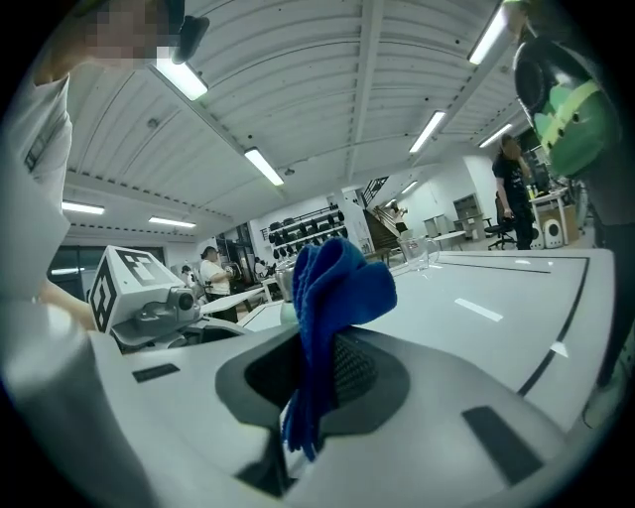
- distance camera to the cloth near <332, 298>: 8.4 cm
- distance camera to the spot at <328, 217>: 347.7 cm
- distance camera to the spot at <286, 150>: 230.1 cm
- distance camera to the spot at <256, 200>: 375.5 cm
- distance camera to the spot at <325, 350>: 8.3 cm
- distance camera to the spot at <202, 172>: 199.0 cm
